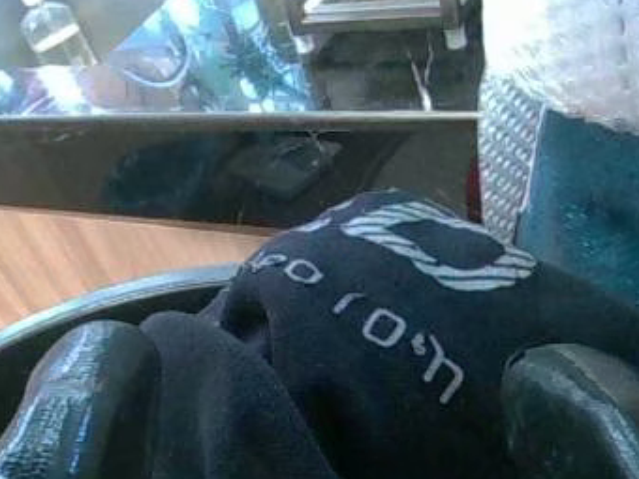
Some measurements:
Between pixel (87, 386) and the dark garment at (391, 404), the one closer to the camera is pixel (87, 386).
The range from the camera to pixel (111, 406) is 7.5 centimetres.
Straight-line distance, the dark garment at (391, 404) to pixel (64, 455): 7.1 centimetres.
